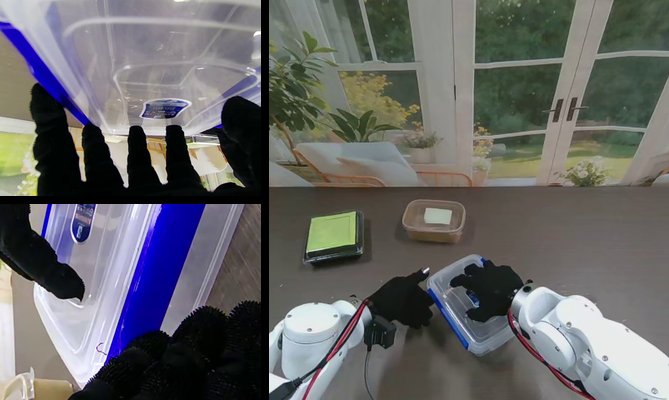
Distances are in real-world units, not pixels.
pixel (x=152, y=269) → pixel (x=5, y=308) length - 54.0cm
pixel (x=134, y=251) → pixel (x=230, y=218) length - 7.1cm
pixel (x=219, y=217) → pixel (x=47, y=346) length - 29.8cm
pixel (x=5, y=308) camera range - 60.5cm
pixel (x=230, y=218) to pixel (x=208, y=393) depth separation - 7.4cm
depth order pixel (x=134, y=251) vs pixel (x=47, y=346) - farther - Pixel (x=47, y=346)
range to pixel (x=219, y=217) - 17.8cm
